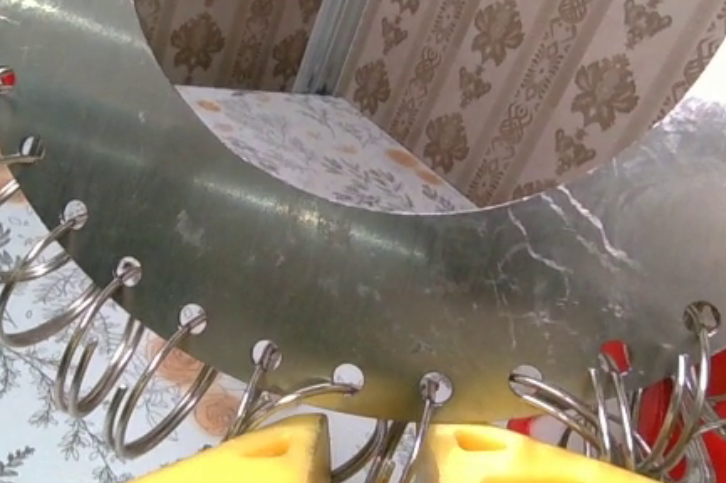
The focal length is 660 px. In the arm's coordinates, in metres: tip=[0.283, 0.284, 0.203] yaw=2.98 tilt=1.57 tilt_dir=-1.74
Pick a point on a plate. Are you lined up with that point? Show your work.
Plate: at (379, 277)
Spot straight below the gripper: (375, 441)
Gap right in the picture ≈ -0.007 m
Gap up in the picture ≈ 0.007 m
Picture right, in the arm's axes = (cos(yaw), sin(yaw)) = (cos(2.98), sin(2.98)) = (-0.987, 0.161)
Picture up, in the arm's axes = (-sin(yaw), cos(yaw)) = (-0.161, -0.987)
Move = gap right × picture right + gap up × picture up = -0.007 × (-0.987, 0.161) + 0.007 × (-0.161, -0.987) = (0.006, -0.008) m
New position = tip + move = (0.283, 0.284) + (0.006, -0.008) = (0.289, 0.276) m
Distance to move = √(0.006² + (-0.008)²) = 0.010 m
Lined up (within 0.02 m)? 0.010 < 0.02, so yes
